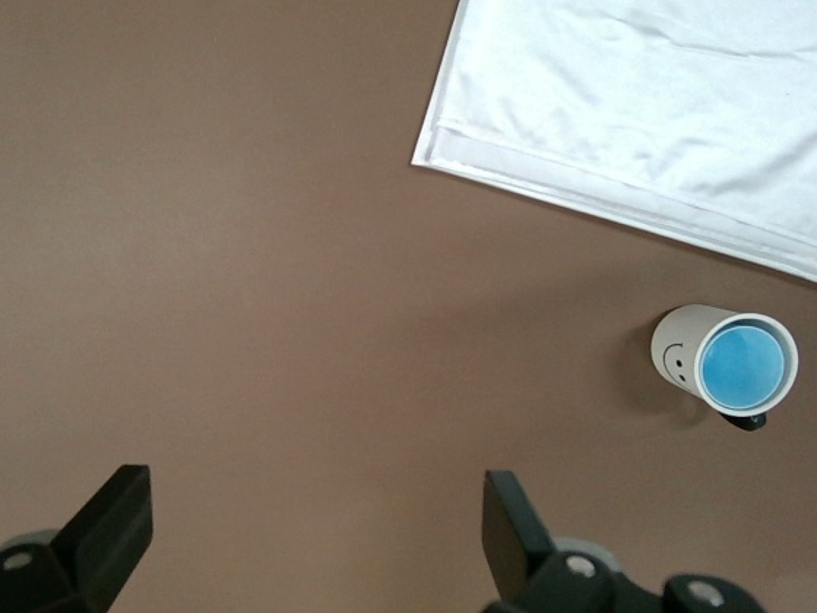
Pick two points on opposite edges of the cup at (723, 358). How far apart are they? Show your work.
Physical size: about 9.1 cm
Endpoints: (716, 410), (731, 312)
Size in pixels = sqrt((731 - 716)^2 + (410 - 312)^2) = 99 px
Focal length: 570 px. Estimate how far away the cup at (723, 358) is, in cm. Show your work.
Distance from the camera = focal length * physical size / size in pixels = 570 * 9.1 / 99 = 52.4 cm
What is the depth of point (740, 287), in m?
0.587
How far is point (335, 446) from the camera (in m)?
0.599
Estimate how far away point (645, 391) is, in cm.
59.8
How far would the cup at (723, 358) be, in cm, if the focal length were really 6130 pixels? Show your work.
Distance from the camera = focal length * physical size / size in pixels = 6130 * 9.1 / 99 = 563.5 cm
